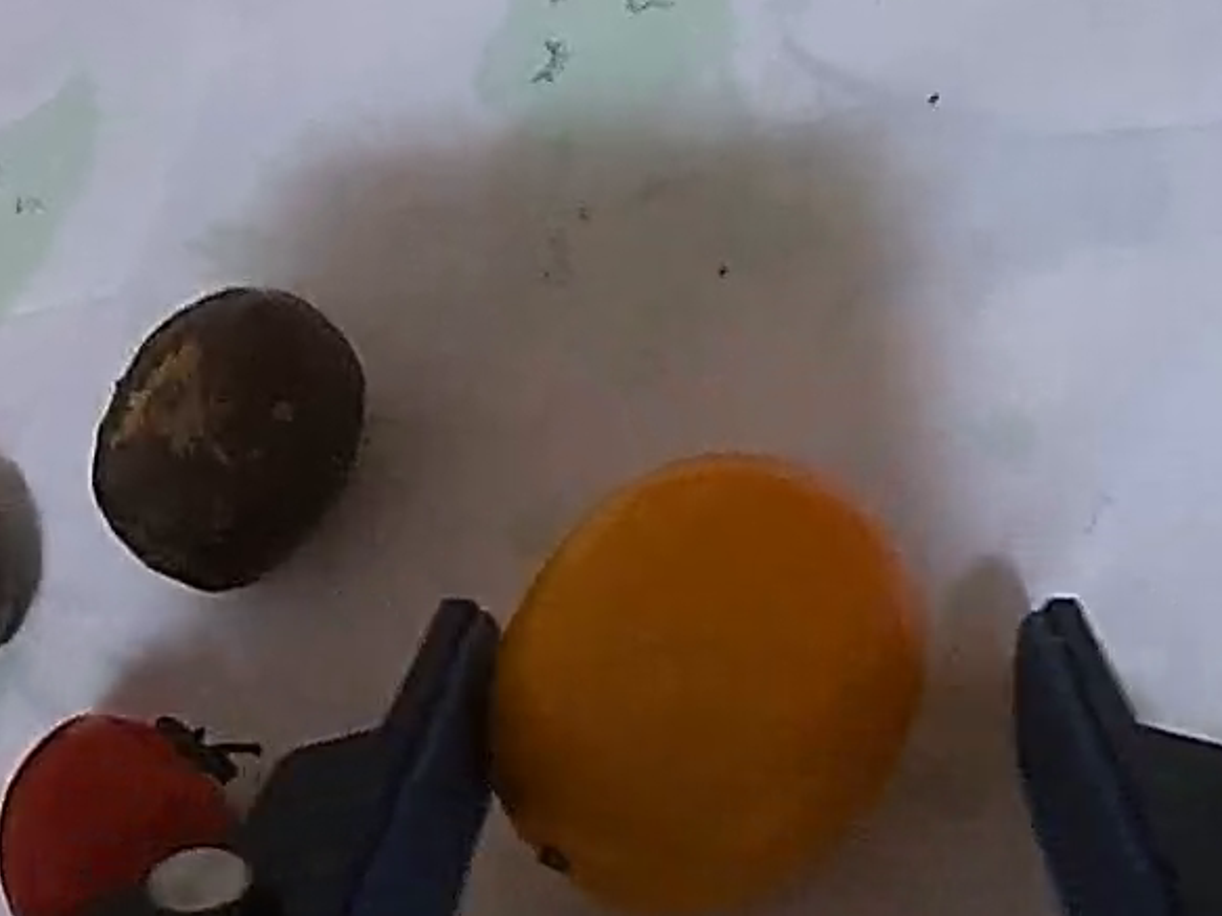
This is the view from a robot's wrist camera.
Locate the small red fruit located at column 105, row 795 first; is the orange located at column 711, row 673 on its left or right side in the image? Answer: right
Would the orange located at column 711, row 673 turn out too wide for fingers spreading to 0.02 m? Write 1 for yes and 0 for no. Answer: 1
